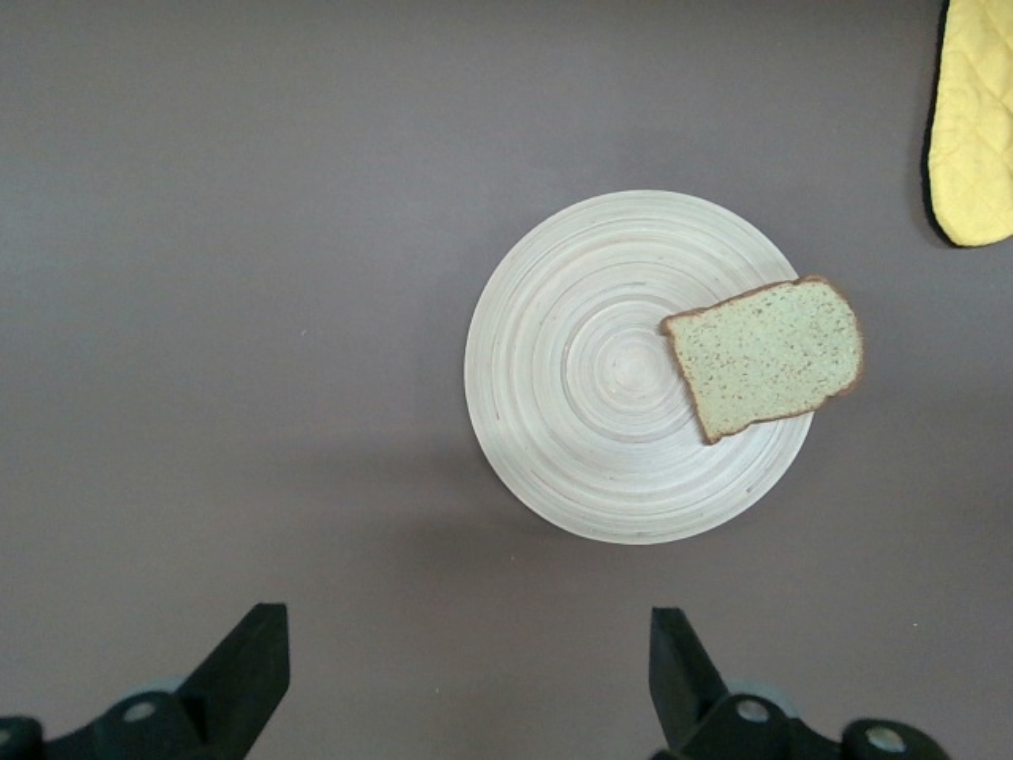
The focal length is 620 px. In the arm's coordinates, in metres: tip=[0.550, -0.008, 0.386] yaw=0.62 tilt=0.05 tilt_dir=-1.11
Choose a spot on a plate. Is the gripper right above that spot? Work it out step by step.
Plate: pixel (586, 423)
Spot straight below the gripper: (503, 400)
Gap right in the image ≈ 0.073 m
Gap up in the image ≈ -0.024 m
Image right, in the arm's axes = (cos(yaw), sin(yaw)) = (cos(0.62), sin(0.62)) = (0.814, 0.581)
Image up, in the arm's axes = (-sin(yaw), cos(yaw)) = (-0.581, 0.814)
Move = gap right × image right + gap up × image up = 0.073 × (0.814, 0.581) + (-0.024) × (-0.581, 0.814) = (0.073, 0.023) m
Target = tip + move = (0.550, -0.008) + (0.073, 0.023) = (0.623, 0.015) m
Length of the move = √(0.073² + 0.023²) = 0.077 m
Lined up (within 0.02 m)? 0.077 ≥ 0.02, so no
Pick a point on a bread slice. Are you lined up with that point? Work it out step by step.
Bread slice: pixel (771, 352)
Spot straight below the gripper: (503, 400)
Gap right in the image ≈ 0.221 m
Gap up in the image ≈ 0.039 m
Image right, in the arm's axes = (cos(yaw), sin(yaw)) = (cos(0.62), sin(0.62)) = (0.814, 0.581)
Image up, in the arm's axes = (-sin(yaw), cos(yaw)) = (-0.581, 0.814)
Move = gap right × image right + gap up × image up = 0.221 × (0.814, 0.581) + 0.039 × (-0.581, 0.814) = (0.157, 0.160) m
Target = tip + move = (0.550, -0.008) + (0.157, 0.160) = (0.707, 0.152) m
Length of the move = √(0.157² + 0.160²) = 0.224 m
Lined up (within 0.02 m)? 0.224 ≥ 0.02, so no
